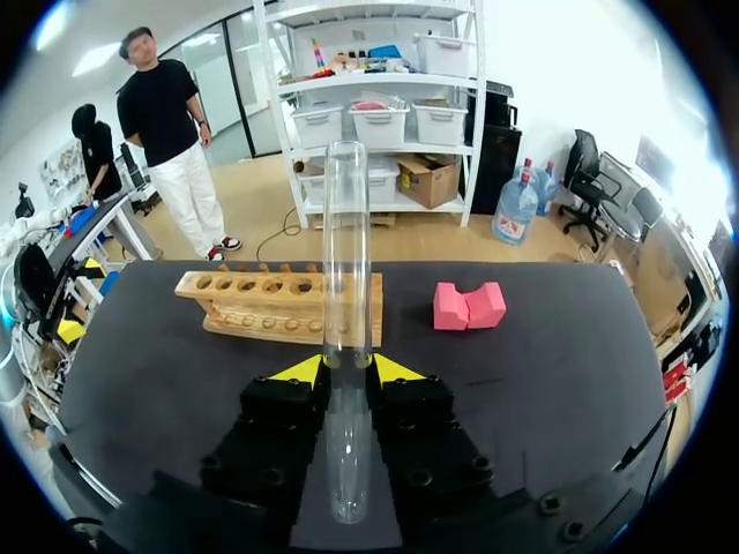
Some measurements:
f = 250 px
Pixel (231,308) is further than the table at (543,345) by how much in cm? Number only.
7

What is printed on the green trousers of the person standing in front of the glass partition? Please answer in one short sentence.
The trousers of that person are white, not green, and no print is visible on them.

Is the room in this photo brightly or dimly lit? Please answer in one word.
Brightly

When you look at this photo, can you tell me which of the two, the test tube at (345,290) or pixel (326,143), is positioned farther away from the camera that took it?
pixel (326,143)

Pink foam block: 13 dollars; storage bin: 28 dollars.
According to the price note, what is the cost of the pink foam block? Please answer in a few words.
13 dollars

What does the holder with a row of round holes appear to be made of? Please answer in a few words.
Light-coloured wood

